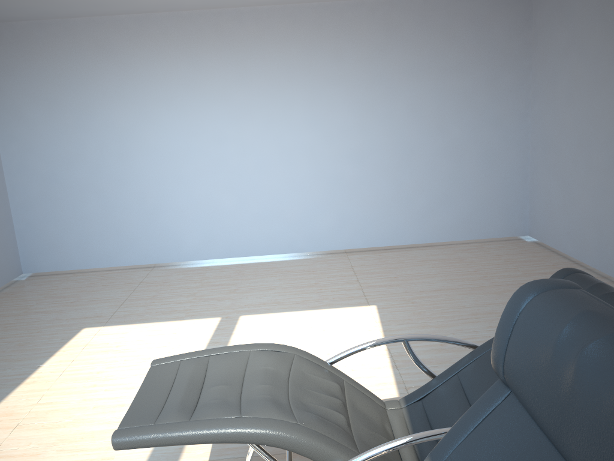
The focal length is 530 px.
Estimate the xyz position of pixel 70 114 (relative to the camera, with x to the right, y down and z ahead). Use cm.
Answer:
(-274, -134, 616)

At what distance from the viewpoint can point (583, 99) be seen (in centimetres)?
524

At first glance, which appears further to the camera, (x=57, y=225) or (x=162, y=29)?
(x=57, y=225)

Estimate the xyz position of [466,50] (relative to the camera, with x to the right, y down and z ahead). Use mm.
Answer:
(1859, -2089, 6186)

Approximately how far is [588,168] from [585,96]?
707mm

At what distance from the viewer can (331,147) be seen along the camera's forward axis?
20.9 feet

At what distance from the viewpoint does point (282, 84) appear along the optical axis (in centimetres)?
618

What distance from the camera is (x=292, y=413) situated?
6.29 feet

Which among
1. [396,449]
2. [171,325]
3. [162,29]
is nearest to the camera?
[396,449]

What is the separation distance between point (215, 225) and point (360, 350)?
428 centimetres

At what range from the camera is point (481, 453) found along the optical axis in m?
1.32

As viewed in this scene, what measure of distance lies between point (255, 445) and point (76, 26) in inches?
223

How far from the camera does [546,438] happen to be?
3.98ft

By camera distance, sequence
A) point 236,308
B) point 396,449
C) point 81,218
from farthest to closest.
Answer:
point 81,218
point 236,308
point 396,449

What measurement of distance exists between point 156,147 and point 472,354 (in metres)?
4.85

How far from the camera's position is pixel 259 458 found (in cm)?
274

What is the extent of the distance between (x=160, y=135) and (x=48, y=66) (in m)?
1.44

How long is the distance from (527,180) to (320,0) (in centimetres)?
327

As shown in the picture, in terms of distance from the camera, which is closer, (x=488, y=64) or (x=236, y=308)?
(x=236, y=308)

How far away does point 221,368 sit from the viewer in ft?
7.34

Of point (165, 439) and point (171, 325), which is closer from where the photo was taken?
point (165, 439)

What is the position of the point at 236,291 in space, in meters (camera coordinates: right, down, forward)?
(-0.72, 0.62, 5.43)

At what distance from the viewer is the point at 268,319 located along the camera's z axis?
462 cm
